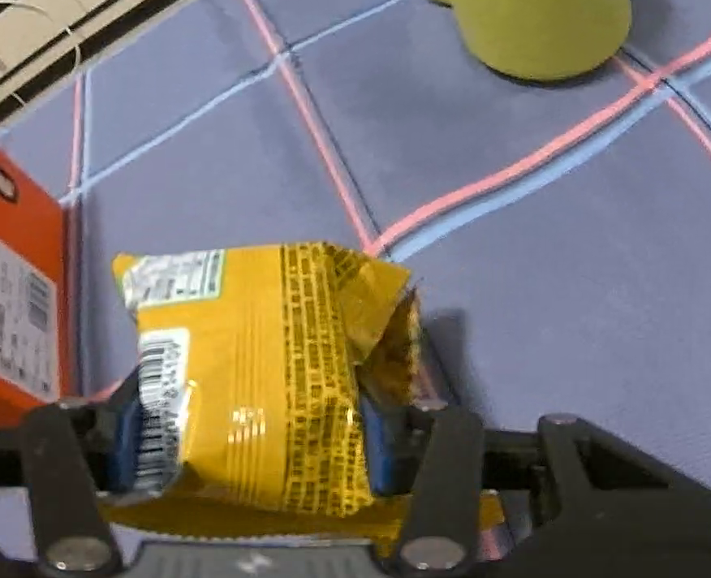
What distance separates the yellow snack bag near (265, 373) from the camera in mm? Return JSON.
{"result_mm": 117}

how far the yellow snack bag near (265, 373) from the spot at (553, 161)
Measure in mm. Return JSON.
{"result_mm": 171}

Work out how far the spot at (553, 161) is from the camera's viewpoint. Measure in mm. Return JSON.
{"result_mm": 237}

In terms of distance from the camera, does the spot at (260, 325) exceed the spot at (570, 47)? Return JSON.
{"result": false}

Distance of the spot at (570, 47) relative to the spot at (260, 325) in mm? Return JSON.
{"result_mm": 194}

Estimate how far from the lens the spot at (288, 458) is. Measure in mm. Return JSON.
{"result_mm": 111}

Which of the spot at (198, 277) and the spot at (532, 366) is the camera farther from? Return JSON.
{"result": "spot at (532, 366)"}

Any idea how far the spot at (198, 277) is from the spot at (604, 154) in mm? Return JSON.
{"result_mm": 175}

